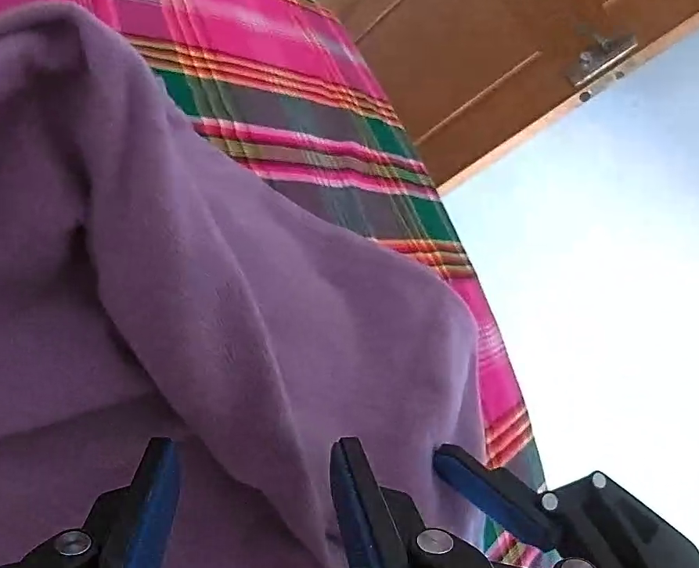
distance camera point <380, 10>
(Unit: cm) 136.3
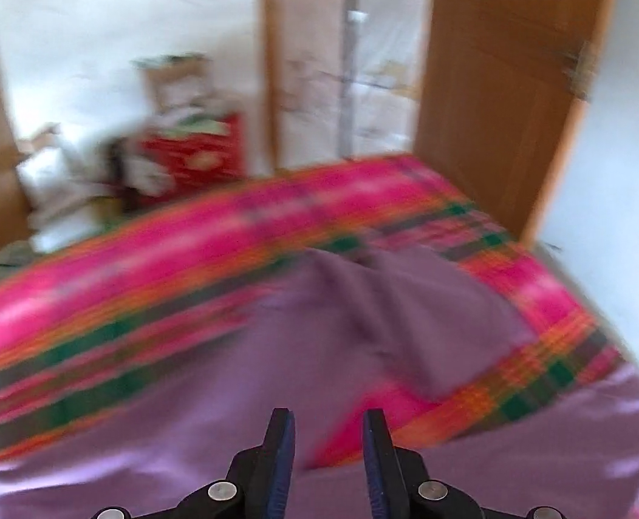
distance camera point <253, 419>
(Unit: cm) 27.5
